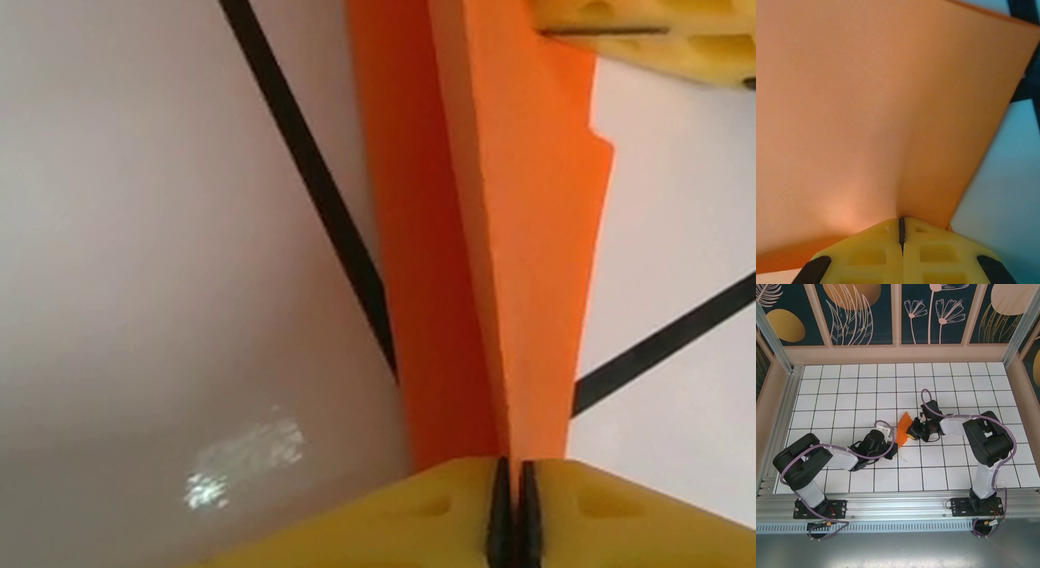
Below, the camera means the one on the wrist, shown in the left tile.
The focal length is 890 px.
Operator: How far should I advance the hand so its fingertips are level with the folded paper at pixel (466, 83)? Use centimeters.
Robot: 3.7 cm
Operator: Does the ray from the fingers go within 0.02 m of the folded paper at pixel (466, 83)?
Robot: no
